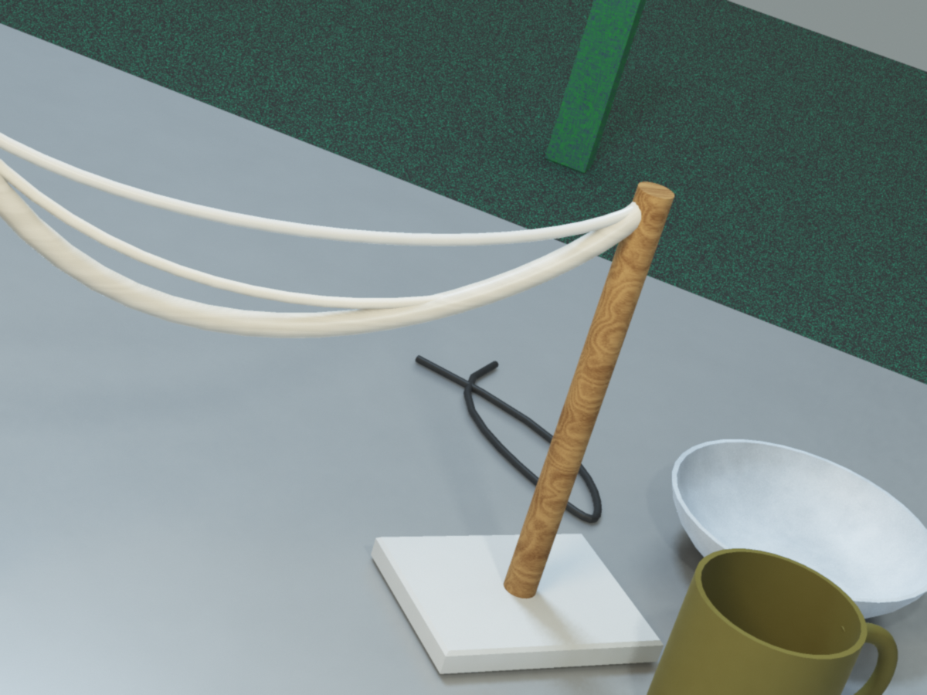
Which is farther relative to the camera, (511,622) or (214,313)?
(511,622)

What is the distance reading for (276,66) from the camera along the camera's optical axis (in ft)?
12.927

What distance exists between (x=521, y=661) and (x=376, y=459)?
196mm

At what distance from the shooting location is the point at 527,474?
1.104 m

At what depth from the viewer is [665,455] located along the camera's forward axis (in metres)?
1.180

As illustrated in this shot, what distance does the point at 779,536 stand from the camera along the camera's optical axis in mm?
1119

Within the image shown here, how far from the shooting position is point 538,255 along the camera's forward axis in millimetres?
1415

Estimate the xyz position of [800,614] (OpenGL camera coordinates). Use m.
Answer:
(0.171, -0.136, -0.928)

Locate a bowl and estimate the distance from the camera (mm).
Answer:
[803,518], 1135 mm

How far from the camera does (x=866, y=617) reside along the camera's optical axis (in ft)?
3.372

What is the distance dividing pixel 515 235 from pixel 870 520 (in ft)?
1.287

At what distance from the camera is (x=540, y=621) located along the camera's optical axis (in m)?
0.950

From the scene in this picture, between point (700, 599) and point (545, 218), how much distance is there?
2.738 m

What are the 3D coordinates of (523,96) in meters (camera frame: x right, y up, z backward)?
(0.138, 0.580, -4.214)

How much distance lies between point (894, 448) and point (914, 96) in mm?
4048

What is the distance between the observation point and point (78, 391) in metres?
1.057

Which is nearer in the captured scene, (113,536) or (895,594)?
(113,536)

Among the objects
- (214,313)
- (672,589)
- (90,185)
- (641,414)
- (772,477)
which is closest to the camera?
(90,185)
